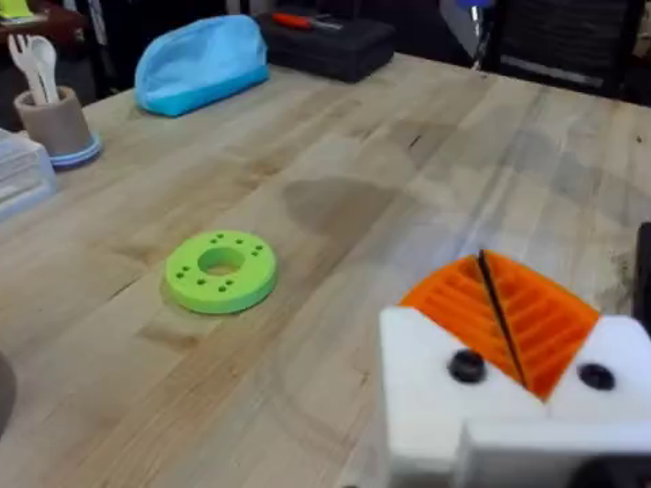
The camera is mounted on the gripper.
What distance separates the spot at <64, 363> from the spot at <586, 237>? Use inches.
18.7 inches

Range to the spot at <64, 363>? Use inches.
13.8 inches

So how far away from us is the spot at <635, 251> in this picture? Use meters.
0.471 meters

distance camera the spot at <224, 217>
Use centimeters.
49.6 centimeters

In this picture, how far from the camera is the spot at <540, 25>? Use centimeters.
156.6 centimeters

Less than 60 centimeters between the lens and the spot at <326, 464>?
Yes

